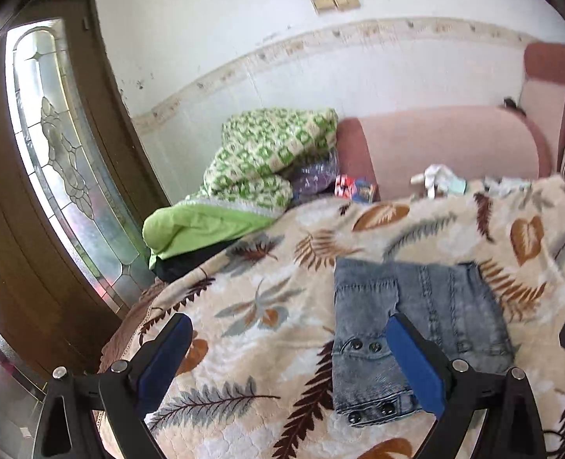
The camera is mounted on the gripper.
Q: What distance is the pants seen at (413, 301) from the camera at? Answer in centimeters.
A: 26.7
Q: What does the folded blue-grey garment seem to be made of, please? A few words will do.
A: Denim fabric
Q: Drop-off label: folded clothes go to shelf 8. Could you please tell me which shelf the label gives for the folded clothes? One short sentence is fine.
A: The label says the folded clothes go to shelf 8.
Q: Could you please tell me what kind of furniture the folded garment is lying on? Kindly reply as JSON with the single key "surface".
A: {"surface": "bed"}
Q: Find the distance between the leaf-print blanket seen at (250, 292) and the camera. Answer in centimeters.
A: 46.9
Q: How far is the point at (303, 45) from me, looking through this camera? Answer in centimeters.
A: 71.9
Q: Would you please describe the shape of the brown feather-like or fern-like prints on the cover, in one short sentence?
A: They are long and narrow, with many small leaflets along a central stem.
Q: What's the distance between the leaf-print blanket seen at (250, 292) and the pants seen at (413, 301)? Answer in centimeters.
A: 31.2
